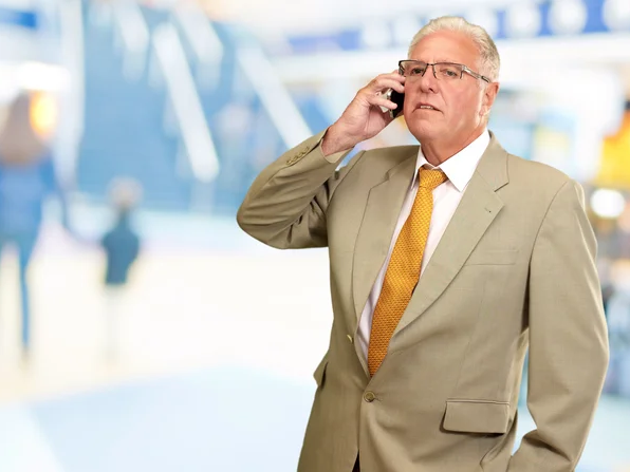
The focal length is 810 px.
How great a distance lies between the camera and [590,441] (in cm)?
452

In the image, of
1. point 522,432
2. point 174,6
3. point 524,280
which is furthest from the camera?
point 174,6

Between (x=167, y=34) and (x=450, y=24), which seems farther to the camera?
(x=167, y=34)

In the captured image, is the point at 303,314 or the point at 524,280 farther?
the point at 303,314

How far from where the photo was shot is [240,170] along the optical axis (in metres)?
5.58

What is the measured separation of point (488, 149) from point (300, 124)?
13.0 feet

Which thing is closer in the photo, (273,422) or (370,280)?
(370,280)

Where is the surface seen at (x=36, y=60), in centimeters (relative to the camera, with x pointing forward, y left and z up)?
(483, 165, 104)

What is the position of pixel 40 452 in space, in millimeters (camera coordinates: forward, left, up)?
(4109, 1385, -1094)

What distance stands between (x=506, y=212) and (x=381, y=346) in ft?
1.23

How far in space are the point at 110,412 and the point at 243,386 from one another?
0.83m

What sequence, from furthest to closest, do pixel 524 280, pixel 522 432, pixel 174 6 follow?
pixel 174 6 → pixel 522 432 → pixel 524 280

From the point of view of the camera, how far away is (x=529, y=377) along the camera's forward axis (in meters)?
1.64

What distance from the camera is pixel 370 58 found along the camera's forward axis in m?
5.26

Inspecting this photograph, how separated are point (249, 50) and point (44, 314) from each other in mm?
2197

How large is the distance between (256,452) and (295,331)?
1312 mm

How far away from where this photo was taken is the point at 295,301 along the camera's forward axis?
5.57 metres

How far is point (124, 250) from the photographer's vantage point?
5250 millimetres

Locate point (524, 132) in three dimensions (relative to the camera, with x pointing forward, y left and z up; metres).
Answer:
(5.07, -1.31, 0.65)

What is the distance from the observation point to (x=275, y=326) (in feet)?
17.9

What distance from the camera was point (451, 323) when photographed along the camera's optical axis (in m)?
1.61

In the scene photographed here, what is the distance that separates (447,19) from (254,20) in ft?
12.9

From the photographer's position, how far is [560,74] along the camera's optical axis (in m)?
4.96
